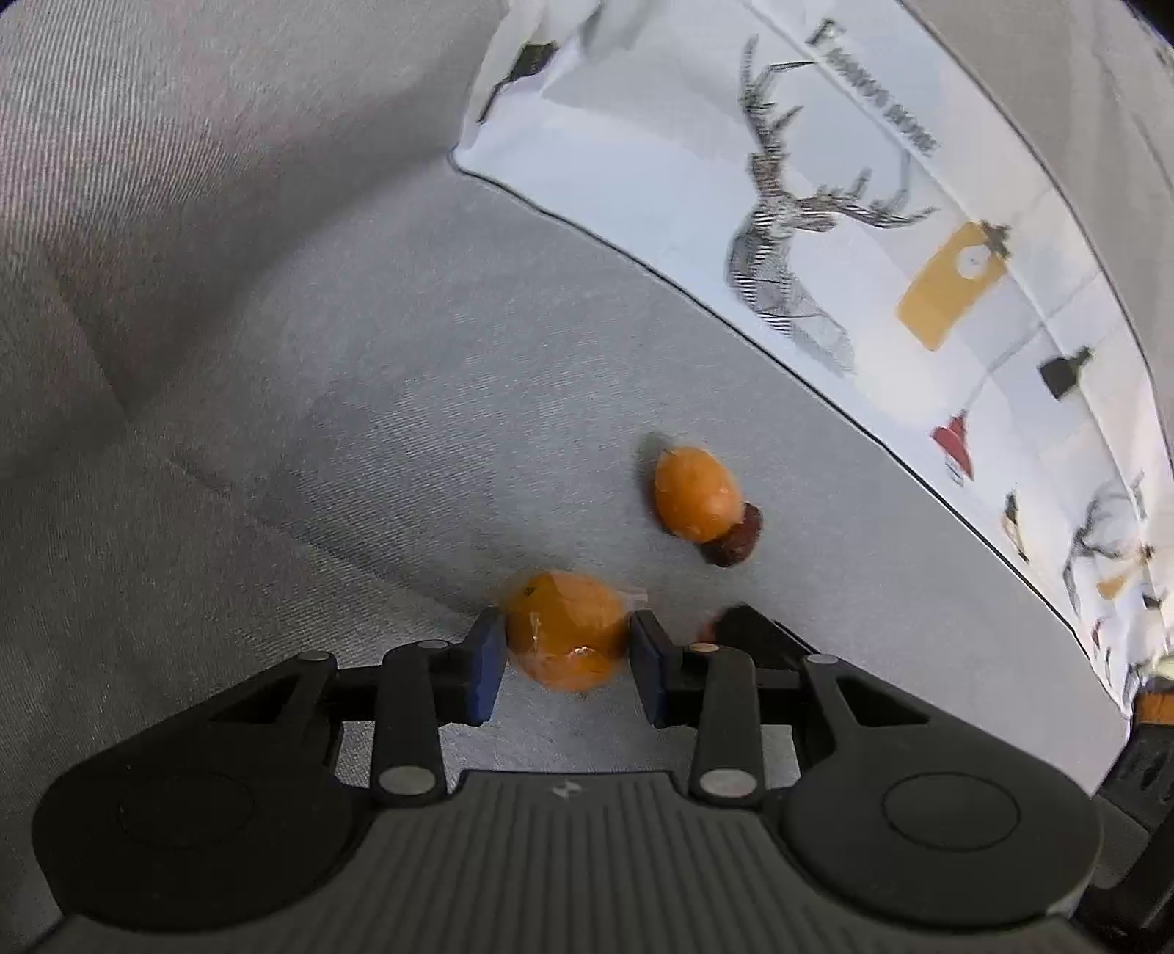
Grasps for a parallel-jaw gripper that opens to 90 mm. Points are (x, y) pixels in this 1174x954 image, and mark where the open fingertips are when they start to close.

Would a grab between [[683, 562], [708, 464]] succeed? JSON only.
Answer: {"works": true}

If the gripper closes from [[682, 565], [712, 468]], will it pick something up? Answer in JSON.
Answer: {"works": true}

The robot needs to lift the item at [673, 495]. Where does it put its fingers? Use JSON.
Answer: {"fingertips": [[635, 461], [752, 563]]}

